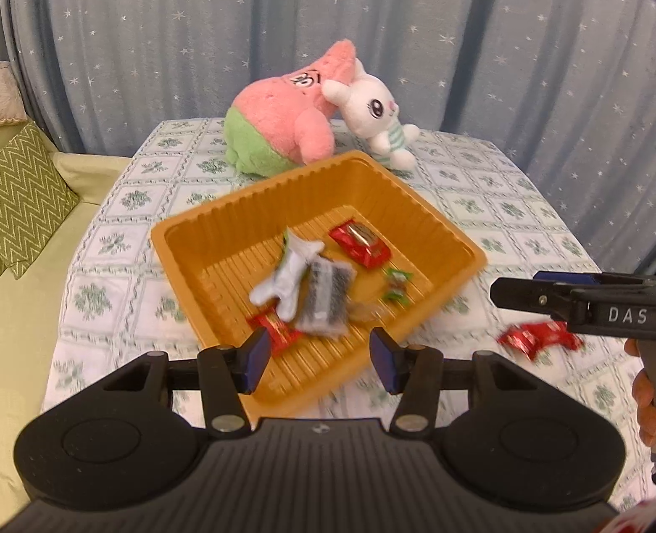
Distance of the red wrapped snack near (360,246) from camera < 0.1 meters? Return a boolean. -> false
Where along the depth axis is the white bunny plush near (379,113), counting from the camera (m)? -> 0.414 meters
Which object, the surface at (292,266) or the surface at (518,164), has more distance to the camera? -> the surface at (518,164)
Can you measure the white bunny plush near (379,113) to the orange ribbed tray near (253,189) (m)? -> 0.233 meters
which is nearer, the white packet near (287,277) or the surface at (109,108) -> the white packet near (287,277)
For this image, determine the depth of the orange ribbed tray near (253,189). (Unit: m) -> 0.312 meters
